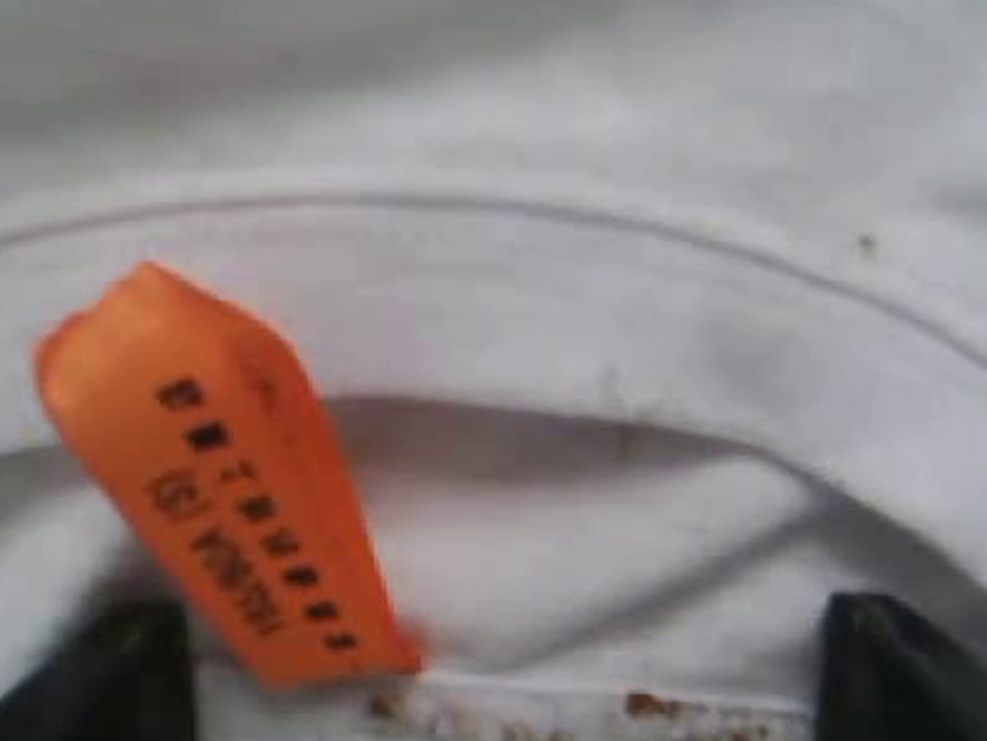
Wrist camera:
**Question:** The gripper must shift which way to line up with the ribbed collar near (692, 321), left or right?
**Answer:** Right

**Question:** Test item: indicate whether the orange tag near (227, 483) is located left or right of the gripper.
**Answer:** Left

